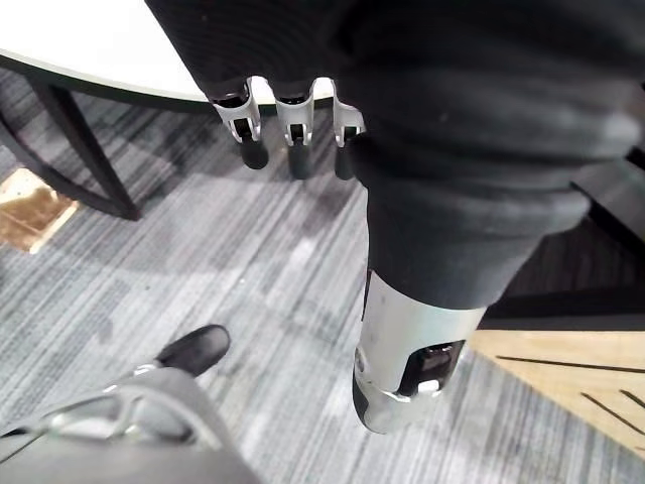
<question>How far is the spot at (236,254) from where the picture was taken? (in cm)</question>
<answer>The spot at (236,254) sits about 58.4cm away.</answer>
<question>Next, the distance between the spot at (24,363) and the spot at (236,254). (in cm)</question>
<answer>I get 35.3cm.</answer>
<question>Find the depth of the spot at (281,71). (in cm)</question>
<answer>7.9cm, roughly.</answer>
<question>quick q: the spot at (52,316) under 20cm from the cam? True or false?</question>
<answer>false</answer>
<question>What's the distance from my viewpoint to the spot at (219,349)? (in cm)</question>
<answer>52.5cm, roughly.</answer>
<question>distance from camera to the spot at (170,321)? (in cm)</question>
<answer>It's 52.7cm away.</answer>
